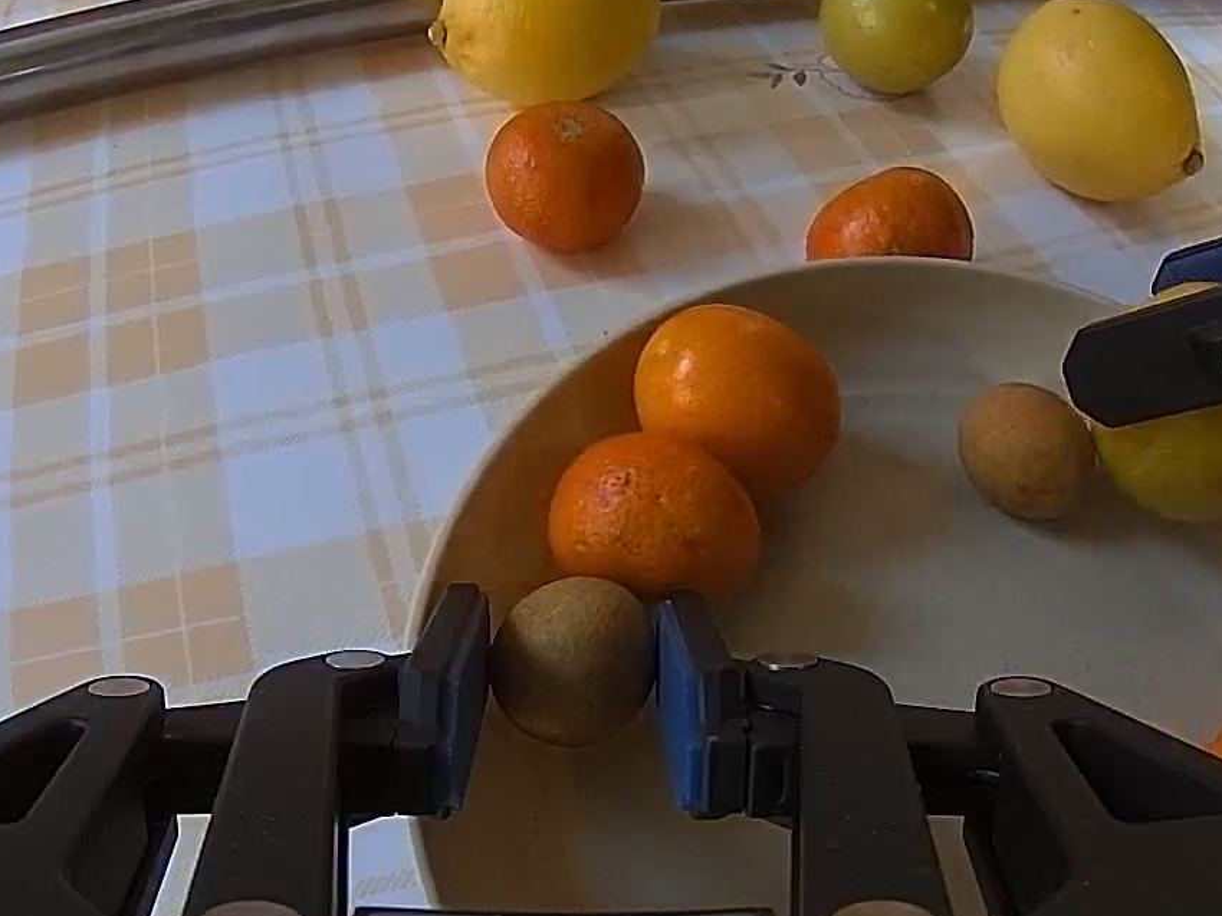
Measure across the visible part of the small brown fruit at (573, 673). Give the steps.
Real size ≈ 2.3 cm
Endpoints: (573, 577), (573, 747)
Size in pixels = 747 - 577 = 170 px
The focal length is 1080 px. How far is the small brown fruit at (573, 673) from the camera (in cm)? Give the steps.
Depth = focal length · real size / size in pixels = 1080 · 2.3 / 170 = 14.6 cm
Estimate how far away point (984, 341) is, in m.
0.220
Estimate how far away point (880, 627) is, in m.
0.190
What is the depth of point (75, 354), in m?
0.237
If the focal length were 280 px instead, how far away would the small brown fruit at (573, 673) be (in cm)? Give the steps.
Depth = focal length · real size / size in pixels = 280 · 2.3 / 170 = 3.8 cm
